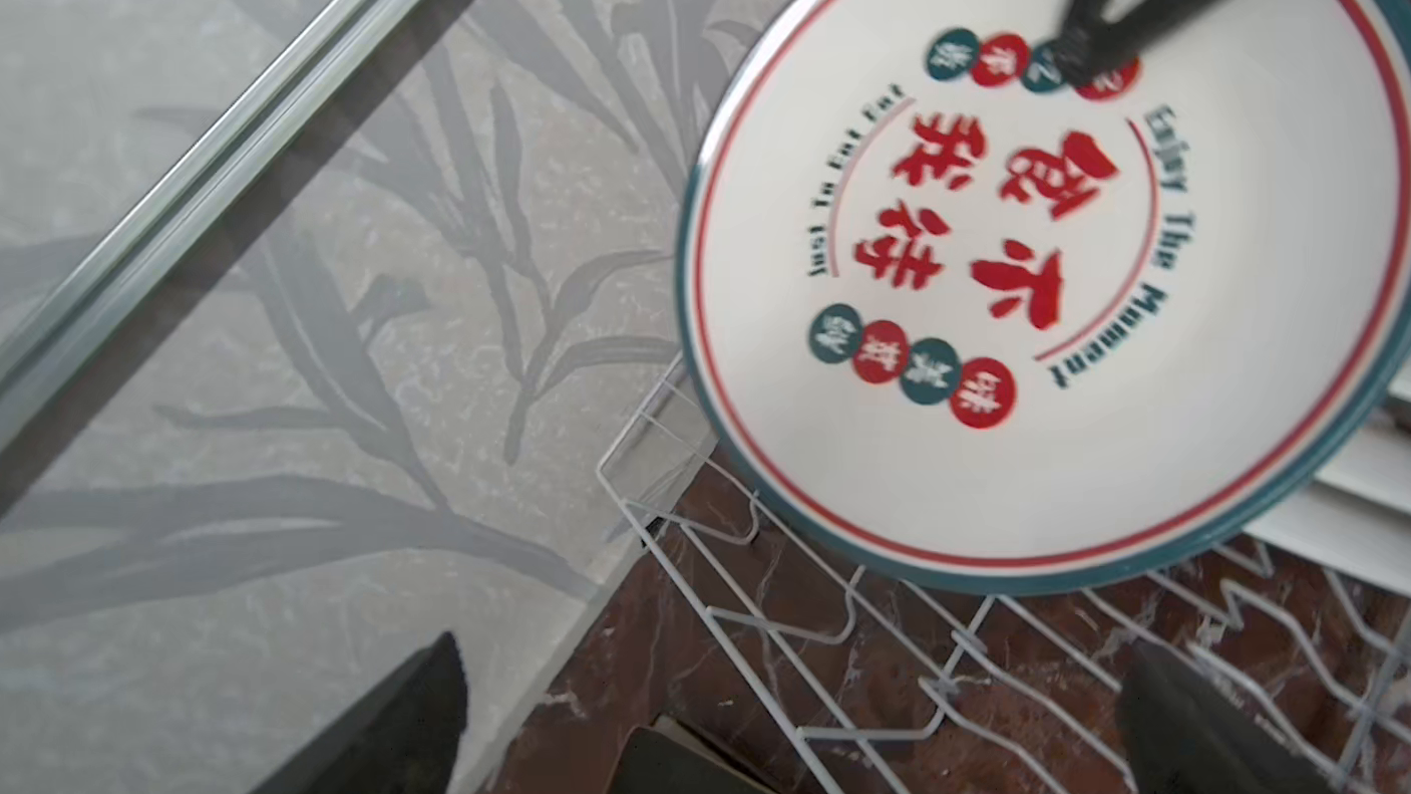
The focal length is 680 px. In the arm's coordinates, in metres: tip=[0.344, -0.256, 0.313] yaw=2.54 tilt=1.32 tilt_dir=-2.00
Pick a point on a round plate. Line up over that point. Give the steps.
Round plate: pixel (1051, 315)
Where the gripper would land: below the picture
Offset right in the picture: about 0.044 m
Offset up in the picture: about 0.097 m
Picture right, in the arm's axes = (cos(yaw), sin(yaw)) = (cos(2.54), sin(2.54)) = (-0.824, 0.566)
Picture up, in the arm's axes = (-sin(yaw), cos(yaw)) = (-0.566, -0.824)
Move = offset right * picture right + offset up * picture up = 0.044 * (-0.824, 0.566) + 0.097 * (-0.566, -0.824) = (-0.091, -0.055) m
New position = tip + move = (0.344, -0.256) + (-0.091, -0.055) = (0.253, -0.311) m
Distance to move = sqrt((-0.091)^2 + (-0.055)^2) = 0.106 m
Lined up already (within 0.02 m)? 0.106 >= 0.02, so no
